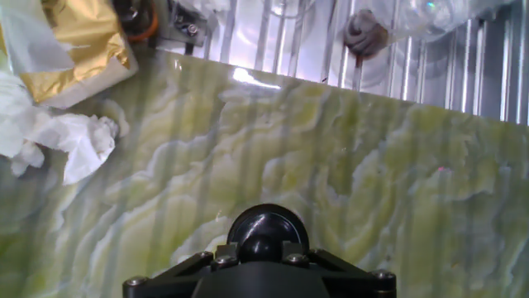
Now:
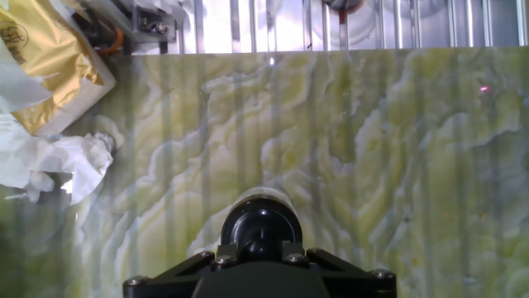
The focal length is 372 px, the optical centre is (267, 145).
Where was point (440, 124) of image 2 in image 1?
[428, 175]
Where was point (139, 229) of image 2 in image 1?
[125, 225]
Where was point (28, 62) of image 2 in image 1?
[61, 28]
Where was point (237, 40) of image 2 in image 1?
[261, 59]
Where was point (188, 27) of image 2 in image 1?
[216, 36]
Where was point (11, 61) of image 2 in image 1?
[44, 22]
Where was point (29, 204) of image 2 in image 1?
[10, 177]
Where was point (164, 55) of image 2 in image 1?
[188, 57]
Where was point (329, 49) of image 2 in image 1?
[342, 86]
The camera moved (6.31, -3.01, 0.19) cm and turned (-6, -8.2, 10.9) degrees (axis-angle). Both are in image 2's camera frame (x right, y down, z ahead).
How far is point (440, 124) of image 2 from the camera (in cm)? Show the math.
In image 1: (428, 175)
Lens distortion: small
With the camera's turn undone = (428, 175) rotated by (6, 8.2, -10.9) degrees = (495, 98)
Disparity in x = 495 − 440 = 55 px
Pixels from centre = 495 − 267 = 228 px
Depth = (focal length × move right − pixels from centre × move ahead) / disparity = (372 × 6.31 − 228 × 0.19) / 55 = (2347.32 − 43.32) / 55 = 2304 / 55 = 41.9 cm
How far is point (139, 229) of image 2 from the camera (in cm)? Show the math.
In image 1: (125, 225)
Lens distortion: small
With the camera's turn undone = (125, 225) rotated by (6, 8.2, -10.9) degrees = (198, 202)
Disparity in x = 198 − 139 = 59 px
Pixels from centre = 198 − 267 = -69 px
Depth = (focal length × move right − pixels from centre × move ahead) / disparity = (372 × 6.31 − (-69) × 0.19) / 59 = (2347.32 − (-13.11)) / 59 = 2360.43 / 59 = 40.0 cm
